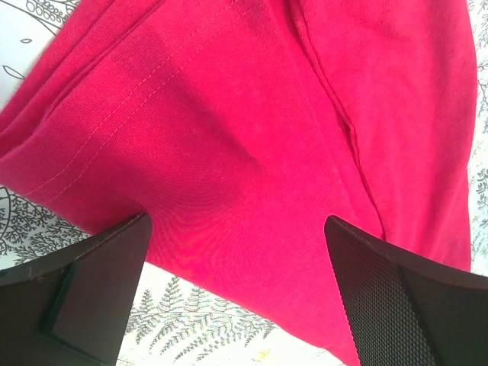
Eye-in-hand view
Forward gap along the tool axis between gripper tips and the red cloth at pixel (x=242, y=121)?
About 1.6 inches, forward only.
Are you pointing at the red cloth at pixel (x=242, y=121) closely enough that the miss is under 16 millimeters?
No.
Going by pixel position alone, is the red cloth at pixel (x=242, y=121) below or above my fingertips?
The red cloth at pixel (x=242, y=121) appears above the fingertips in the photo.
